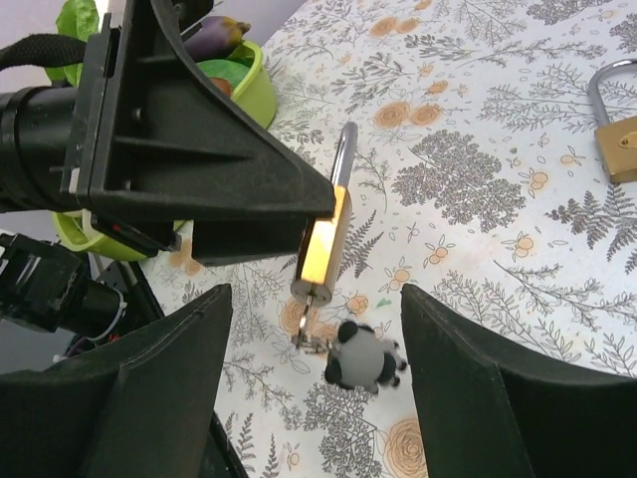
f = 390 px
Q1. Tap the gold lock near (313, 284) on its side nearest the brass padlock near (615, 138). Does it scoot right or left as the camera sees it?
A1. left

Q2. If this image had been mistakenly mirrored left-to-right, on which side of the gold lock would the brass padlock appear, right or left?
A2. left

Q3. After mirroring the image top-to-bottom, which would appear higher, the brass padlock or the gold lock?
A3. the gold lock

